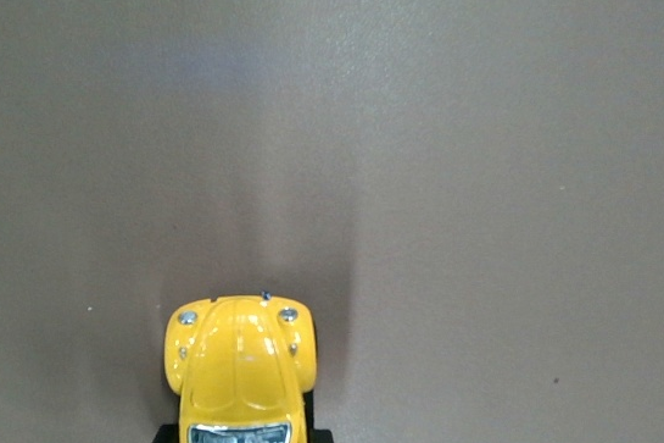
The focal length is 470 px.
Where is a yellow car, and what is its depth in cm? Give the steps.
Location: (240, 353)
Opposite edges: (179, 433), (306, 433)
Apparent size = 306 - 179 = 127 px
Real size ~ 3.7 cm
Distance from the camera = focal length * real size / apparent size = 470 * 3.7 / 127 = 13.7 cm
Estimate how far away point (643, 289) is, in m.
0.17
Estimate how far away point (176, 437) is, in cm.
14.9
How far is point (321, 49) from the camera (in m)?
0.15
